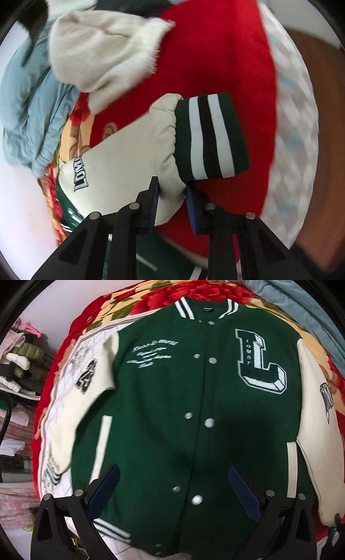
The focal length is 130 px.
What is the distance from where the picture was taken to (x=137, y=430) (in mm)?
228

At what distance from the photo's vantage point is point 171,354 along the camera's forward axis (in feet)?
0.80

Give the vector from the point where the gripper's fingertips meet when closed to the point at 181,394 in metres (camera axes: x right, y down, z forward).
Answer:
(0.016, -0.091, 0.090)

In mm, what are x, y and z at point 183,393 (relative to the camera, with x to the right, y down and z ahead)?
(19, -57, 220)

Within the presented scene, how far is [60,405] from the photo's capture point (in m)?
0.41

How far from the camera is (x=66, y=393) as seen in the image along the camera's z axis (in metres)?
0.41

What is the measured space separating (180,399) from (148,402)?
0.06 meters

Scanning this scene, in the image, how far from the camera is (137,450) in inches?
8.63

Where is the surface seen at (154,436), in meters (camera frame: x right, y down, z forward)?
(-0.030, 0.016, 0.218)

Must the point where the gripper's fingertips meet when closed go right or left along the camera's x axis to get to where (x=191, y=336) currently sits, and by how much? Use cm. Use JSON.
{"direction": "right", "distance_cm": 4.2}

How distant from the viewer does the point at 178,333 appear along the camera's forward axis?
0.25 meters

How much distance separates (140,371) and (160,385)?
6.2cm

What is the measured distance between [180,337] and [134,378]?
139 mm

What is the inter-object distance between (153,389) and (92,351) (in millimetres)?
428

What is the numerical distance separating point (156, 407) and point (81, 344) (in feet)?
2.07

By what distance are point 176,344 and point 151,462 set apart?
24.2 cm

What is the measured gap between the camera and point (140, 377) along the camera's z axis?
252 mm

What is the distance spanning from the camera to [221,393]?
0.20 metres

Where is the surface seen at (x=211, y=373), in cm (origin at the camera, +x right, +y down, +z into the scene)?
(6.7, -9.3, 21.0)

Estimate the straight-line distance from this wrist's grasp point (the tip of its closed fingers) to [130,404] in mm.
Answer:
162

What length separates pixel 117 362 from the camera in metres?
0.29
